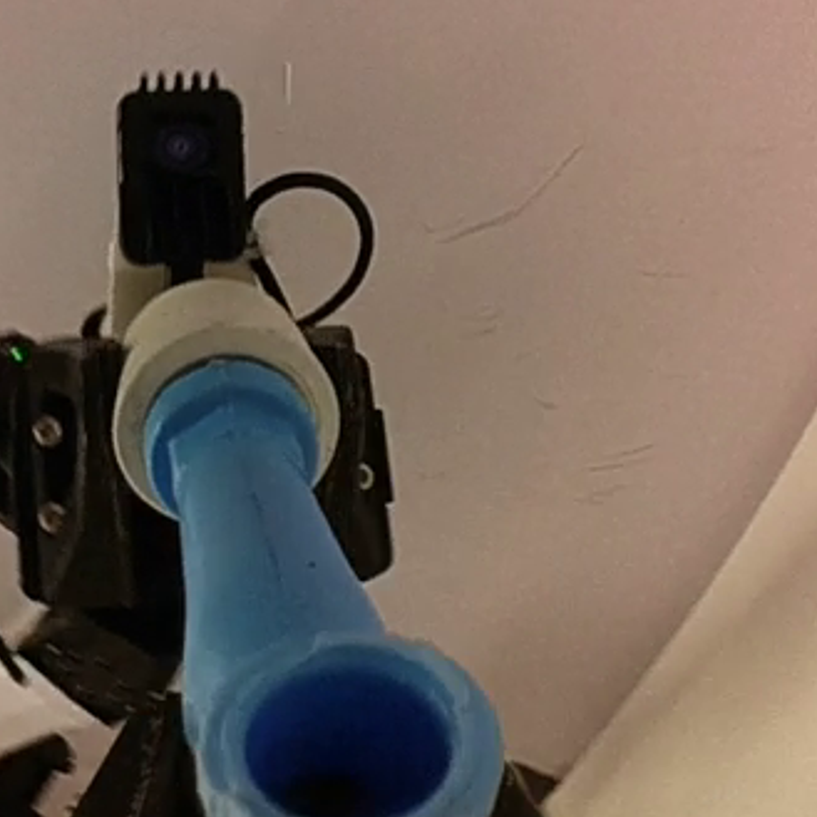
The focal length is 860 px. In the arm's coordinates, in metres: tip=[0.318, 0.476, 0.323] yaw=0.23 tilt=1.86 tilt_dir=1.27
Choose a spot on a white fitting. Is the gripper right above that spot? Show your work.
White fitting: at (224, 329)
Going straight down, the gripper lands: right of the picture
Gap right in the picture ≈ 0.040 m, after correcting for the viewing angle (in raw pixels, the point is left of the landing spot)
Gap up in the picture ≈ 0.034 m
Picture right, in the arm's axes = (cos(yaw), sin(yaw)) = (cos(0.23), sin(0.23)) = (0.974, 0.228)
Picture up, in the arm's axes = (-sin(yaw), cos(yaw)) = (-0.228, 0.974)
Move = gap right · picture right + gap up · picture up = 0.040 · (0.974, 0.228) + 0.034 · (-0.228, 0.974) = (0.031, 0.042) m
Goal = tip + move = (0.318, 0.476) + (0.031, 0.042) = (0.349, 0.518) m
Distance to move = √(0.031² + 0.042²) = 0.052 m
Lined up (within 0.02 m)? 0.052 ≥ 0.02, so no
